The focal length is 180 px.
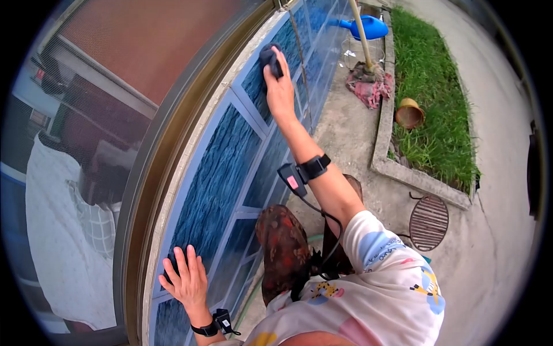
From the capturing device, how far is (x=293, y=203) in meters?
0.91

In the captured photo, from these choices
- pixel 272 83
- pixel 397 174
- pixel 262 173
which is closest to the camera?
pixel 272 83

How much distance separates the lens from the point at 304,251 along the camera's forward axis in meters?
0.50

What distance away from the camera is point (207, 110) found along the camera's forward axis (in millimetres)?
245

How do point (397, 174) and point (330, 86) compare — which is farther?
point (330, 86)

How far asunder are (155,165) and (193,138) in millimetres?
70

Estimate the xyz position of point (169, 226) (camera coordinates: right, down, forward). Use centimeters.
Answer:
(-15.4, 7.9, 23.0)

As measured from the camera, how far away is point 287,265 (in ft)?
1.50

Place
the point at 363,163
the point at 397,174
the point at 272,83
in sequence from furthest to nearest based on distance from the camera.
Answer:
the point at 363,163
the point at 397,174
the point at 272,83

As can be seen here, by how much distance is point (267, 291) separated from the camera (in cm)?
45.0

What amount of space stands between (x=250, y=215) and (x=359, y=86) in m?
0.94

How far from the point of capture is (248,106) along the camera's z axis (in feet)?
1.03

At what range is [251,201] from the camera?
18.87 inches

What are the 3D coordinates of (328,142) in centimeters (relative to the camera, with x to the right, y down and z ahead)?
(31.3, -17.7, 92.5)

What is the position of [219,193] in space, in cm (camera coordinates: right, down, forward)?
(-9.9, 3.5, 32.6)

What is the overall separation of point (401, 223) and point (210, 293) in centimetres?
92.0

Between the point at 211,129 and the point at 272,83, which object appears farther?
the point at 272,83

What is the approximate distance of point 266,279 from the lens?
456 millimetres

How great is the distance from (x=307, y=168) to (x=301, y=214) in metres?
0.61

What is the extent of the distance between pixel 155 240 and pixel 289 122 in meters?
0.30

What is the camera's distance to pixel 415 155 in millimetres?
683

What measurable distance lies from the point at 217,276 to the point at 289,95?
1.592 ft

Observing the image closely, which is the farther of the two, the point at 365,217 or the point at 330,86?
the point at 330,86
